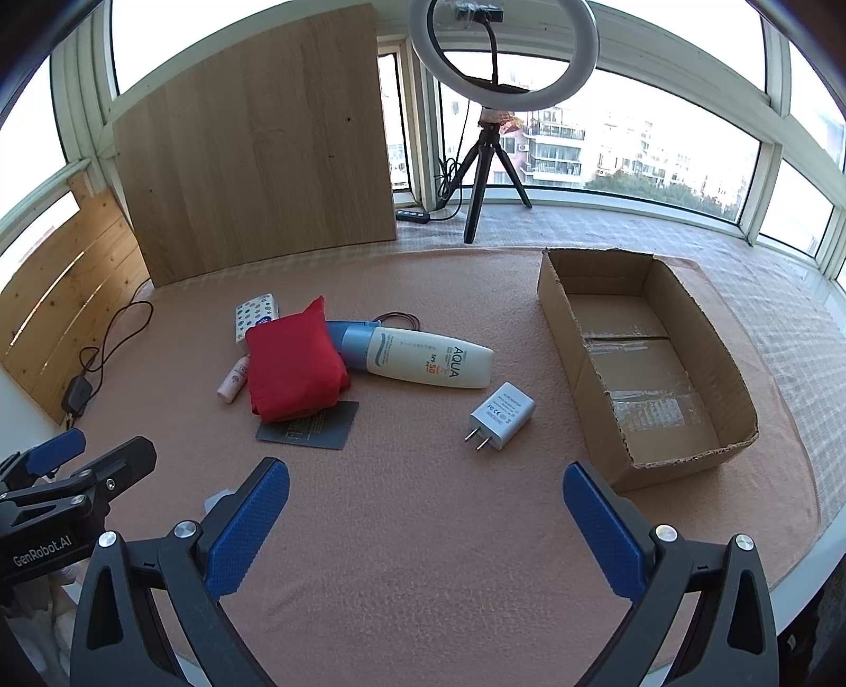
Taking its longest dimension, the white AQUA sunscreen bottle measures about 0.150 metres.
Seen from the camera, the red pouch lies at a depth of 0.281 metres.
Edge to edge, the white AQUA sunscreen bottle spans 0.047 metres.
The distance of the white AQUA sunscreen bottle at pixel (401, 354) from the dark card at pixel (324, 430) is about 0.100 metres.
